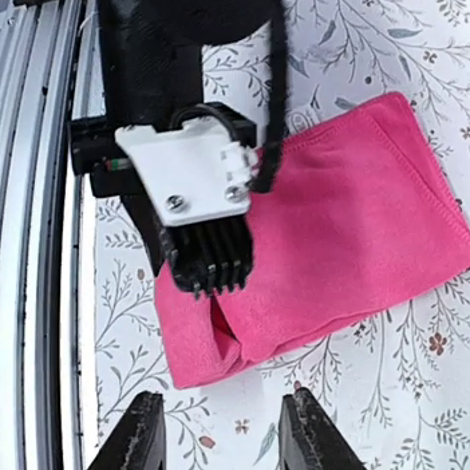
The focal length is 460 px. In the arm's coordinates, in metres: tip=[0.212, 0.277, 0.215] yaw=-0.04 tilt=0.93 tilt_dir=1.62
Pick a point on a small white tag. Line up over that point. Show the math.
Small white tag: pixel (301, 118)
Going straight down, the gripper lands at: (263, 398)
Gap right in the image ≈ 0.044 m
Gap up in the image ≈ 0.211 m
Image right, in the arm's axes = (cos(yaw), sin(yaw)) = (cos(-0.04), sin(-0.04)) = (0.999, -0.040)
Image up, in the arm's axes = (-sin(yaw), cos(yaw)) = (0.040, 0.999)
Move = gap right × image right + gap up × image up = 0.044 × (0.999, -0.040) + 0.211 × (0.040, 0.999) = (0.052, 0.209) m
Target = tip + move = (0.212, 0.277) + (0.052, 0.209) = (0.264, 0.486) m
Length of the move = √(0.052² + 0.209²) = 0.215 m
Lined up before moving (within 0.02 m)? 0.215 ≥ 0.02, so no
